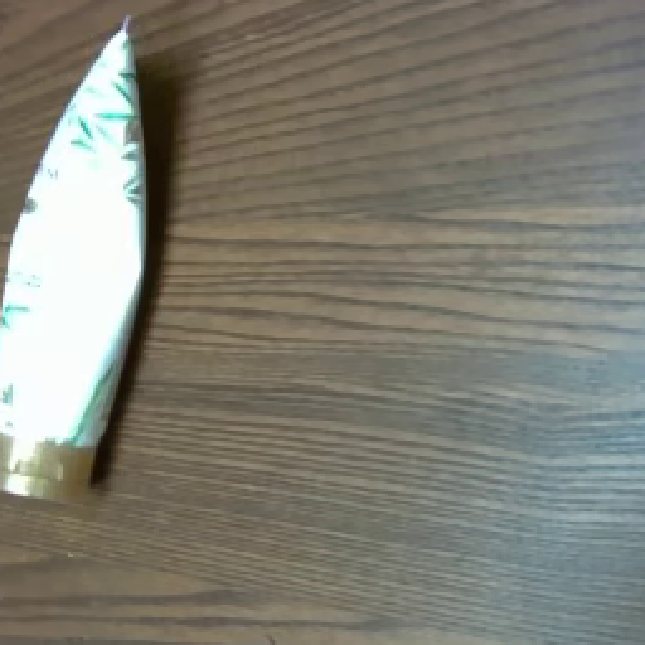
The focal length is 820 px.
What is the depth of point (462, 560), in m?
0.317
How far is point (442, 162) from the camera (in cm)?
32.2
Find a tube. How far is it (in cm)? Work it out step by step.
Pixel: (76, 260)
Edge pixels: (42, 498), (106, 44)
Size in pixels = √((106 - 42)² + (498 - 44)²) = 458 px
Physical size ≈ 20.0 cm
Depth = focal length × physical size / size in pixels = 820 × 20.0 / 458 = 35.8 cm
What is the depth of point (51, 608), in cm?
41.4
